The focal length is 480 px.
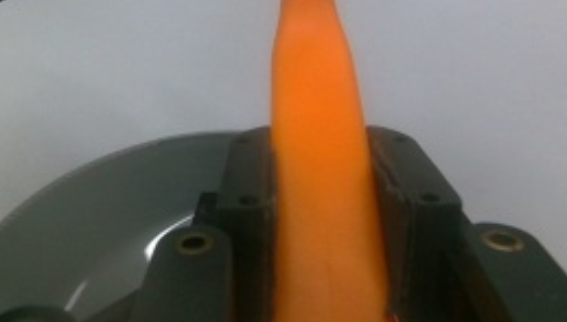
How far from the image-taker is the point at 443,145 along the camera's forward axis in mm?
221

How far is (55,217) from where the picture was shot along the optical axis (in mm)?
180

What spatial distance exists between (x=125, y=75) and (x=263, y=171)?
0.722 feet

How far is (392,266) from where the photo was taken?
0.275ft

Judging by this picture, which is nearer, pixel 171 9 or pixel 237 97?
pixel 237 97

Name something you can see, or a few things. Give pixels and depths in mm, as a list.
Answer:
- orange handle (320,204): 92 mm
- pan (84,213): 187 mm

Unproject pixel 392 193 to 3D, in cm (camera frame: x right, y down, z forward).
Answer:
(1.9, 0.6, 8.4)

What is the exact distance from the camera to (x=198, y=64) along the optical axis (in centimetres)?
28.3

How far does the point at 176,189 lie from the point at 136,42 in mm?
146

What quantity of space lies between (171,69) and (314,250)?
0.221 m

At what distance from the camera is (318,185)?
9.5 cm

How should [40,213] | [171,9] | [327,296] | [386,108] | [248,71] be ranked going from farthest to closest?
[171,9], [248,71], [386,108], [40,213], [327,296]

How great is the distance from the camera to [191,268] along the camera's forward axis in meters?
0.066

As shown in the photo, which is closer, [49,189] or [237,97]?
[49,189]

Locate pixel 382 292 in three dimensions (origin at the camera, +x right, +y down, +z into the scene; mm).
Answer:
(17, 22, 83)

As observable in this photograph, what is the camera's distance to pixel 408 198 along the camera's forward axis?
0.078 metres

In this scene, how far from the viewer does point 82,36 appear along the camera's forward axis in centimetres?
31.8
